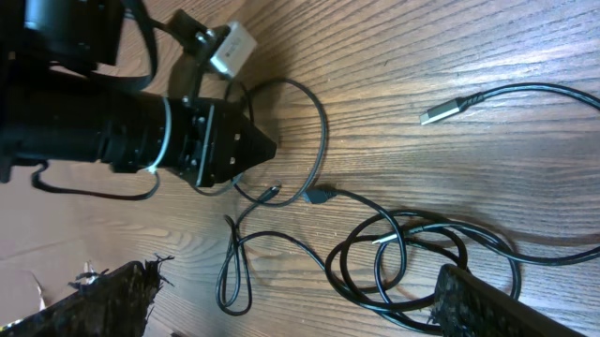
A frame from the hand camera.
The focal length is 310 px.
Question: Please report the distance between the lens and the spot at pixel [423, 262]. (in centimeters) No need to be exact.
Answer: 25 centimeters

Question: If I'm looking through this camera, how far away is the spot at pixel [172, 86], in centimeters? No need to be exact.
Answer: 25 centimeters

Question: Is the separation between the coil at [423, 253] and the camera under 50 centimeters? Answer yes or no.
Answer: yes

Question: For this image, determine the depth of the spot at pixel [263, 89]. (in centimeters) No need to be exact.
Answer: 33 centimeters

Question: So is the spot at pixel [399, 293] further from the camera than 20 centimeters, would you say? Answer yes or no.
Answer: yes

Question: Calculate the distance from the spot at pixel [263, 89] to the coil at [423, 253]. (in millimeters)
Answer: 221 millimeters

